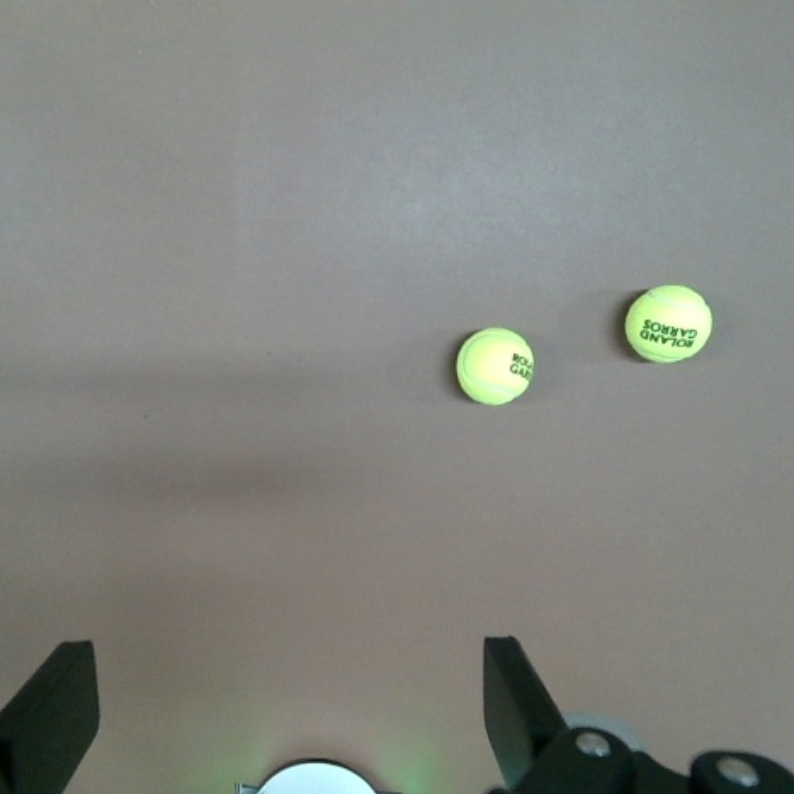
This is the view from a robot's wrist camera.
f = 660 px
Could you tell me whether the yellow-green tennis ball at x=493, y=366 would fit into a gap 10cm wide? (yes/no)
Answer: yes
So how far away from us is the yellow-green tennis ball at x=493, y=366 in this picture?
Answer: 56.8cm
